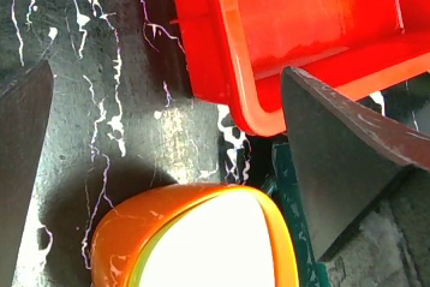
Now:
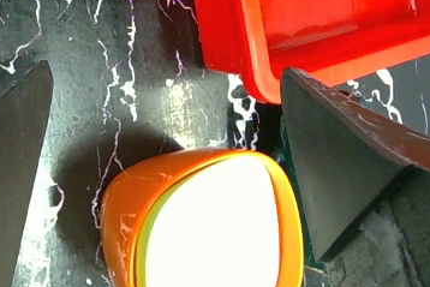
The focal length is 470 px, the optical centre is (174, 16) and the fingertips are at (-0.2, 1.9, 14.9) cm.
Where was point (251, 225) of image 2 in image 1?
[246, 261]
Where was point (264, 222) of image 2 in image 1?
[258, 256]
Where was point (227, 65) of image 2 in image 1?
[215, 95]
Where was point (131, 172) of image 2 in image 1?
[121, 209]
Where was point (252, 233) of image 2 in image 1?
[247, 270]
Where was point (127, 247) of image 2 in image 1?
out of view
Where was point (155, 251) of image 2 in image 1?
out of view
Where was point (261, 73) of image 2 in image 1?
[248, 102]
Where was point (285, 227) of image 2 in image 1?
[280, 262]
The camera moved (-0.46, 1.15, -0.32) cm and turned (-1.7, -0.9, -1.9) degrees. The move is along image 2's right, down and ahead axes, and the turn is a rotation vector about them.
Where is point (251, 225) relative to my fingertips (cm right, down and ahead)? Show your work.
Match in image 1: (246, 261)
Lens distortion: small, but the shift is too small to rely on once the turn is undone
Estimated depth ≈ 26.7 cm
Right of the camera = (x − centre x) × depth ÷ focal length = (251 − 174) × 26.7 ÷ 470 = 4.4 cm
Down from the camera = (y − centre y) × depth ÷ focal length = (225 − 16) × 26.7 ÷ 470 = 11.9 cm
Offset = (right, down, depth) − fingertips = (4.4, 11.9, 26.7) − (-0.2, 1.9, 14.9) = (4.6, 10.0, 11.8) cm
Between the fingers? no
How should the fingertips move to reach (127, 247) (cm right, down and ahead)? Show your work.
Match in image 1: out of view, so can't triangulate
Estimated depth ≈ 22.4 cm
Right of the camera = (x − centre x) × depth ÷ focal length = (127 − 174) × 22.4 ÷ 470 = -2.2 cm
Down from the camera = (y − centre y) × depth ÷ focal length = (247 − 16) × 22.4 ÷ 470 = 11.0 cm
Offset = (right, down, depth) − fingertips = (-2.2, 11.0, 22.4) − (-0.2, 1.9, 14.9) = (-2.0, 9.1, 7.5) cm
Between the fingers? no
